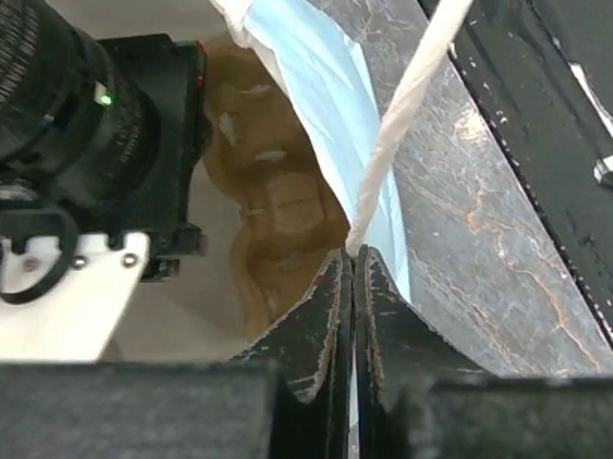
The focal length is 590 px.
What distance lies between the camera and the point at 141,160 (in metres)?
0.220

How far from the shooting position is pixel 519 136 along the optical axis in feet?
1.200

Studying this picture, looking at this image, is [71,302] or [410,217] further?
[410,217]

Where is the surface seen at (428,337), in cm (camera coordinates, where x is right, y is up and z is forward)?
(1.9, -1.6, 9.0)

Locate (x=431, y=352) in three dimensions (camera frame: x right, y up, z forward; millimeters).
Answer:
(18, -17, 83)

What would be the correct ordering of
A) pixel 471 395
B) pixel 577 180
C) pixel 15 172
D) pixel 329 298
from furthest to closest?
pixel 577 180 > pixel 15 172 > pixel 329 298 > pixel 471 395

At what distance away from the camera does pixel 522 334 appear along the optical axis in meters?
0.368

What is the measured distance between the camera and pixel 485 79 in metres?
0.373

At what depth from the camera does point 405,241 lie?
1.296 feet

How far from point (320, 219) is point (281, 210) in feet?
0.080

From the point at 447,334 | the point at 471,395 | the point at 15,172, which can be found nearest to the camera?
the point at 471,395

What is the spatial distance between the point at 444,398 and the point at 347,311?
0.073 meters

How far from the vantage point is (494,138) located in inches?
14.73

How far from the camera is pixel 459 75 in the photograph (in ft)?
1.253

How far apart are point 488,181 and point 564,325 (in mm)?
102

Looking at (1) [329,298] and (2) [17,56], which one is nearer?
(1) [329,298]

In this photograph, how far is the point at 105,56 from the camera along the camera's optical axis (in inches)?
7.86

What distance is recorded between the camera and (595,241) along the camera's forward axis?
35.0 cm

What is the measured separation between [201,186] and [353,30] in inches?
6.03

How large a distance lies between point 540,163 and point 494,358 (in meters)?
0.129

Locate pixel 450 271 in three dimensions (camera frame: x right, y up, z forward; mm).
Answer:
(96, -28, 385)

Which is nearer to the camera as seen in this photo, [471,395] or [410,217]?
[471,395]

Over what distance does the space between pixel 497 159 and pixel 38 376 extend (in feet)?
1.208
